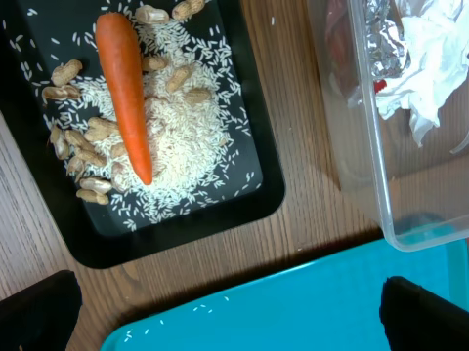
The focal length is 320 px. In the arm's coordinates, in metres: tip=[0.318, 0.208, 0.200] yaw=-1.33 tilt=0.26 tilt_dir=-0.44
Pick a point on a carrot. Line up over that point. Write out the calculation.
Carrot: at (116, 37)
Spot straight below the gripper: (194, 158)
Offset right in the image ~ -0.056 m
Offset up in the image ~ 0.095 m
Image right, in the arm's axes = (cos(yaw), sin(yaw)) = (cos(-1.33), sin(-1.33)) = (0.238, -0.971)
Image up, in the arm's axes = (-sin(yaw), cos(yaw)) = (0.971, 0.238)
Move = offset right * image right + offset up * image up = -0.056 * (0.238, -0.971) + 0.095 * (0.971, 0.238) = (0.079, 0.077) m
Goal = tip + move = (0.318, 0.208) + (0.079, 0.077) = (0.397, 0.285) m
Length of the move = sqrt(0.079**2 + 0.077**2) = 0.110 m
Lined up before the move (within 0.02 m)? 0.110 >= 0.02, so no
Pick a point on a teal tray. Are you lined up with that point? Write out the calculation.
Teal tray: at (305, 308)
Spot straight below the gripper: (194, 158)
Offset right in the image ~ 0.120 m
Offset up in the image ~ -0.175 m
Image right, in the arm's axes = (cos(yaw), sin(yaw)) = (cos(-1.33), sin(-1.33)) = (0.238, -0.971)
Image up, in the arm's axes = (-sin(yaw), cos(yaw)) = (0.971, 0.238)
Move = offset right * image right + offset up * image up = 0.120 * (0.238, -0.971) + (-0.175) * (0.971, 0.238) = (-0.141, -0.158) m
Goal = tip + move = (0.318, 0.208) + (-0.141, -0.158) = (0.177, 0.050) m
Length of the move = sqrt((-0.141)**2 + (-0.158)**2) = 0.212 m
Lined up (within 0.02 m)? 0.212 >= 0.02, so no
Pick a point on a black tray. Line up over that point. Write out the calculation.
Black tray: at (104, 245)
Spot straight below the gripper: (194, 158)
Offset right in the image ~ -0.085 m
Offset up in the image ~ -0.080 m
Image right, in the arm's axes = (cos(yaw), sin(yaw)) = (cos(-1.33), sin(-1.33)) = (0.238, -0.971)
Image up, in the arm's axes = (-sin(yaw), cos(yaw)) = (0.971, 0.238)
Move = offset right * image right + offset up * image up = -0.085 * (0.238, -0.971) + (-0.080) * (0.971, 0.238) = (-0.098, 0.063) m
Goal = tip + move = (0.318, 0.208) + (-0.098, 0.063) = (0.220, 0.271) m
Length of the move = sqrt((-0.098)**2 + 0.063**2) = 0.117 m
Lined up before the move (within 0.02 m)? 0.117 >= 0.02, so no
